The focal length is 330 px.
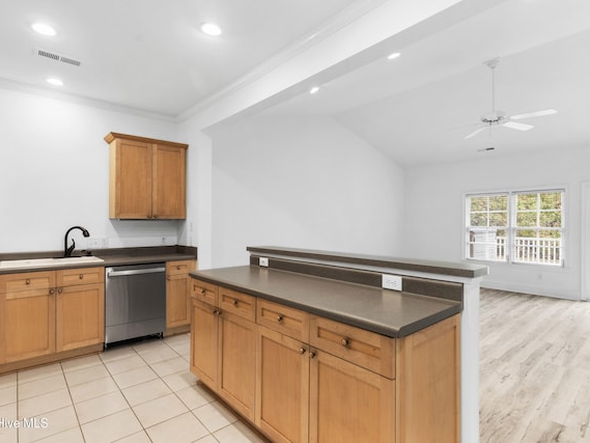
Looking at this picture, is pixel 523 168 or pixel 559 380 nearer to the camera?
pixel 559 380

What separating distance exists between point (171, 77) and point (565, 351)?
16.1 feet

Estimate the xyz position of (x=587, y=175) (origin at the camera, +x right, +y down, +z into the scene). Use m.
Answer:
(5.00, -0.78, 5.82)

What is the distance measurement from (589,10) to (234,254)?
4.37 meters

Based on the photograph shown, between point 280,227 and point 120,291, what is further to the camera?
point 280,227

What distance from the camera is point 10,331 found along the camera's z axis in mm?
2755

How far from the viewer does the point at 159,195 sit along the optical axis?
12.9 ft

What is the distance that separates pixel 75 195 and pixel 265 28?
2.79 meters

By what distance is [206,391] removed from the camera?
2.58 metres

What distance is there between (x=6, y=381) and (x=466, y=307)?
351 centimetres

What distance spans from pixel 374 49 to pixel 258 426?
2.43 m

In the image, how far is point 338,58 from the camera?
231 centimetres

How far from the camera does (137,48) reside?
2.62m

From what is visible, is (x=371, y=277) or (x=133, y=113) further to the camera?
(x=133, y=113)

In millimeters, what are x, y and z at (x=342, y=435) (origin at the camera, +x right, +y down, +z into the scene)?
(216, 975, 1518)

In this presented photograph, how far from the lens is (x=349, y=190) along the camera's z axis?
21.1 feet

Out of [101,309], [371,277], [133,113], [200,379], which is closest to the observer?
[371,277]

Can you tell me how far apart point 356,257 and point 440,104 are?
418 centimetres

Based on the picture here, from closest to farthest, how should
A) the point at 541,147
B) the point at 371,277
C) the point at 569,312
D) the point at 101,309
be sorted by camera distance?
the point at 371,277 → the point at 101,309 → the point at 569,312 → the point at 541,147

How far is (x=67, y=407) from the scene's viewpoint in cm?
233

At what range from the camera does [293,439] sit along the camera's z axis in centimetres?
175

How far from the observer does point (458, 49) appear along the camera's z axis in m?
3.53

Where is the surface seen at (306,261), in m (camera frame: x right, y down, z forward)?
(0.09, 0.31, 2.56)
